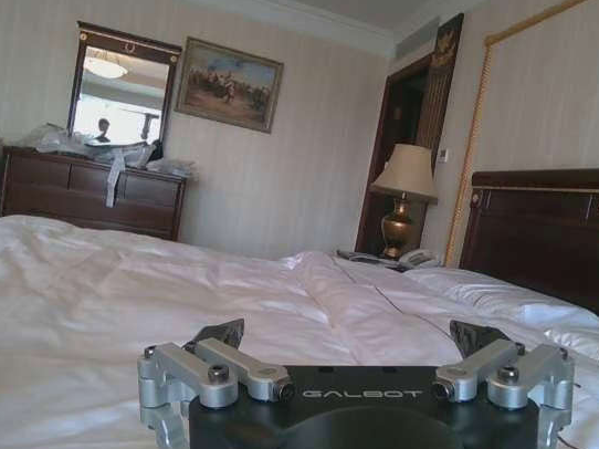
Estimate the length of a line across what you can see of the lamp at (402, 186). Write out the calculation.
Physical span: about 58.6 cm
Edges: (397, 145), (409, 237)
Span in the image = sqrt((409 - 397)^2 + (237 - 145)^2) = 93 px
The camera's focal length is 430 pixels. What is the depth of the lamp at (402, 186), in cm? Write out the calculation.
Depth = focal length * physical span / span in the image = 430 * 58.6 / 93 = 270.9 cm
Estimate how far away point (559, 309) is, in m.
1.47
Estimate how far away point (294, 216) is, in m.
3.94
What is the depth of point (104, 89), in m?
3.36
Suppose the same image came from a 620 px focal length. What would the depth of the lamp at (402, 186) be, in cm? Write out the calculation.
Depth = focal length * physical span / span in the image = 620 * 58.6 / 93 = 390.7 cm
